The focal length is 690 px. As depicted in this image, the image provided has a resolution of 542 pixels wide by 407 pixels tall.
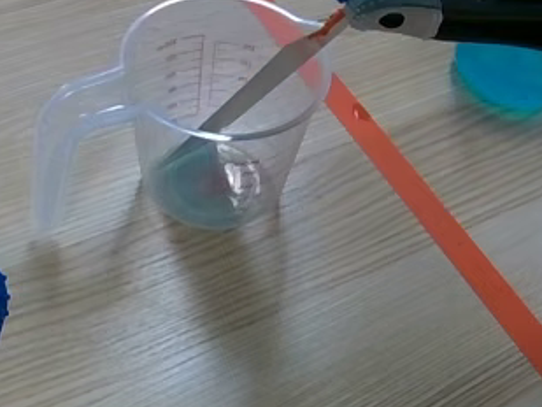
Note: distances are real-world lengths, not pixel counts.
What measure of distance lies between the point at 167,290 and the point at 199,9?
135mm

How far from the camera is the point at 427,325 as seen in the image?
1.133 feet

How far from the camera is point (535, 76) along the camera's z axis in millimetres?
416

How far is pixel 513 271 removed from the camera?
37.2cm

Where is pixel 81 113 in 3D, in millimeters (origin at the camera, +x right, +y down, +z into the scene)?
(-82, -39, 298)

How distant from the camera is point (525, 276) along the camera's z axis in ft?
1.22

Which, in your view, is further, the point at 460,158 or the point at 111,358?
the point at 460,158

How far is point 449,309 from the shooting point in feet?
1.16

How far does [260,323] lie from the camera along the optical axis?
13.04 inches

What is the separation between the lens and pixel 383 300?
1.147ft

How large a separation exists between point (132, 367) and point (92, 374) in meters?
0.02

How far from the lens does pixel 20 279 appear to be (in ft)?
1.06

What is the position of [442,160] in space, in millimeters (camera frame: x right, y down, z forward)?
(99, -24, 411)

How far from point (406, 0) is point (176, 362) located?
0.620ft

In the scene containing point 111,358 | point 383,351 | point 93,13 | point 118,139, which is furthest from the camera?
point 93,13

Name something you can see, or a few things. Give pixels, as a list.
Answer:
- thin grey strip (265, 83)
- clear measuring cup (179, 83)

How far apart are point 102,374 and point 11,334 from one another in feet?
0.15

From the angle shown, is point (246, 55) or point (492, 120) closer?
point (246, 55)
